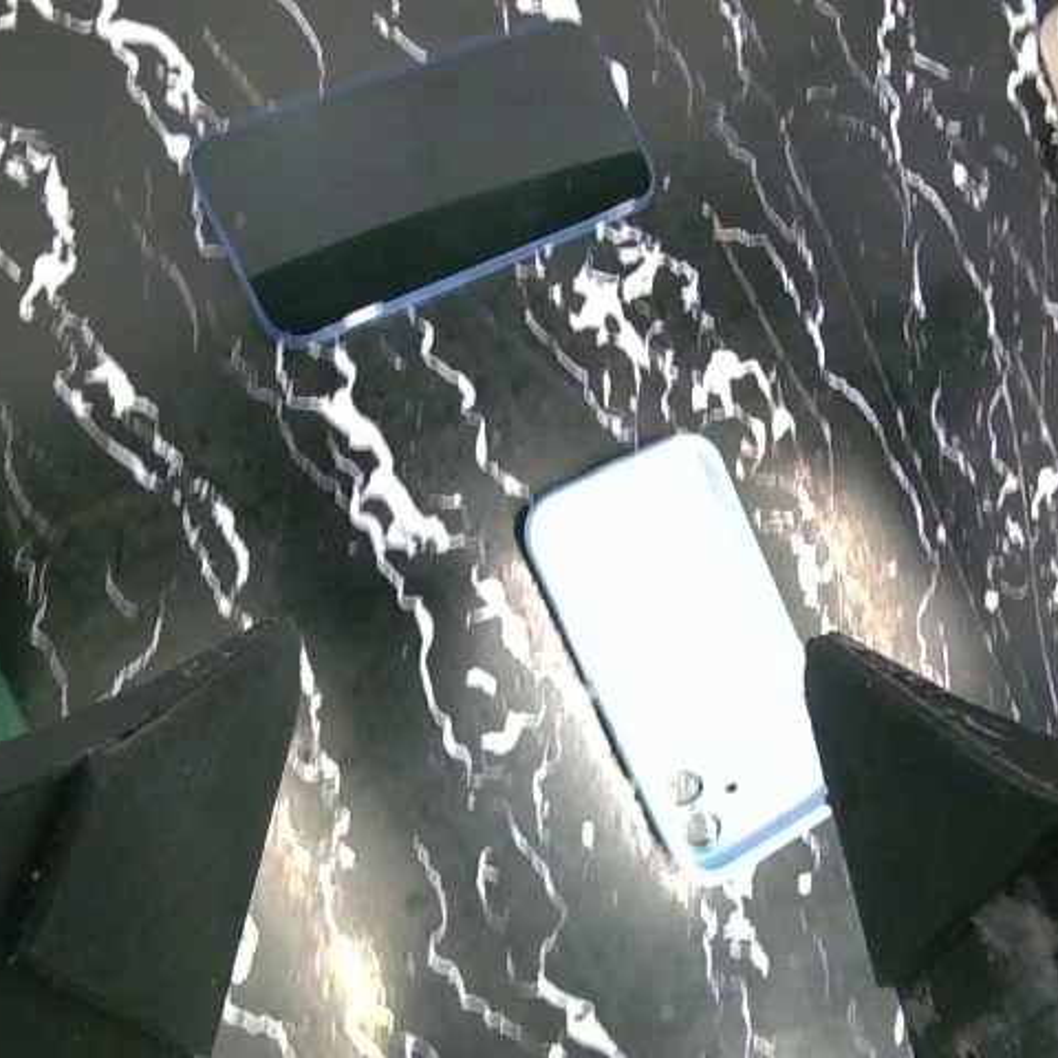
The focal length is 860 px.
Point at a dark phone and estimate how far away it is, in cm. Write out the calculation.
Location: (424, 177)
Edge pixels: (228, 254), (615, 95)
Span in the image = √((615 − 228)² + (254 − 95)²) = 418 px
Actual span ≈ 14.5 cm
Distance = focal length × actual span / span in the image = 860 × 14.5 / 418 = 29.8 cm
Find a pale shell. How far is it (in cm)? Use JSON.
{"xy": [679, 640], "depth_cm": 31.2}
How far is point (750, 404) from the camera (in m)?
0.323
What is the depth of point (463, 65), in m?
0.289
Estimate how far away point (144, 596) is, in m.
0.271
